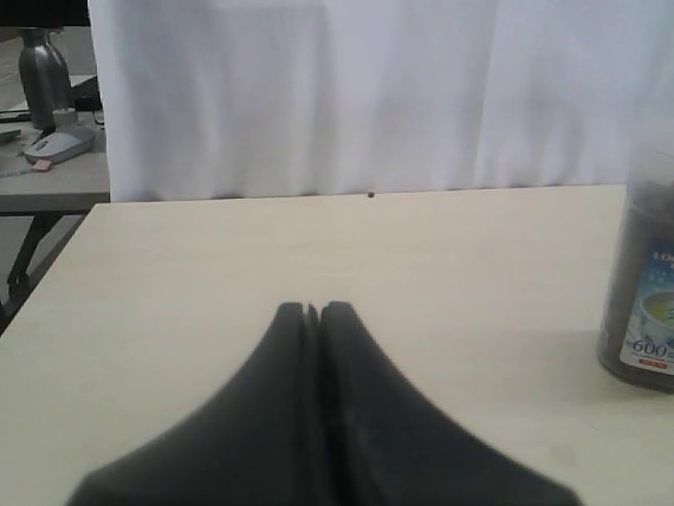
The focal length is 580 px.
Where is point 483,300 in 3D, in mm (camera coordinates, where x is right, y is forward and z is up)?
(124, 502, -40)

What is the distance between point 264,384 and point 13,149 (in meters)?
0.980

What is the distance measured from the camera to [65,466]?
35.9cm

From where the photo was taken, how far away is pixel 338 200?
0.680m

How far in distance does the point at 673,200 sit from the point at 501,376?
162 millimetres

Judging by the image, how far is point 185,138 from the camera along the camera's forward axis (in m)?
0.642

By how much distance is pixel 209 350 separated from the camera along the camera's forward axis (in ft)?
1.472

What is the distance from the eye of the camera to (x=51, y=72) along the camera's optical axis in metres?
0.940

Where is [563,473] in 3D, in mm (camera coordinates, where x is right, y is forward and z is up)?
(131, 353, -127)

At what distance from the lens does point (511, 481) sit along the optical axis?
0.204ft

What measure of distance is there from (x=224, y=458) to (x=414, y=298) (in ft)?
1.482

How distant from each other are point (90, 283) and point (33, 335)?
0.078 m

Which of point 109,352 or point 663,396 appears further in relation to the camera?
point 109,352

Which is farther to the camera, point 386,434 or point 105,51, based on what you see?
point 105,51

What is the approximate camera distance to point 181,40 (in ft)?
1.922

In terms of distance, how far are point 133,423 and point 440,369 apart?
21.3cm

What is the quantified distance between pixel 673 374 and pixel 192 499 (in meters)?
0.421

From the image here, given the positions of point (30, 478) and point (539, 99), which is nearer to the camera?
point (30, 478)

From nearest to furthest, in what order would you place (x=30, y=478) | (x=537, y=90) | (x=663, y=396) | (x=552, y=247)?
(x=30, y=478) → (x=663, y=396) → (x=552, y=247) → (x=537, y=90)

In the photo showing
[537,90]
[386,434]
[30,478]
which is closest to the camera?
[386,434]

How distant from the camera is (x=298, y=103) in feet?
2.055

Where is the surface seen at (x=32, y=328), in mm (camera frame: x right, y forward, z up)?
(-248, 477, -61)

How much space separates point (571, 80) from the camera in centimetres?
64.4
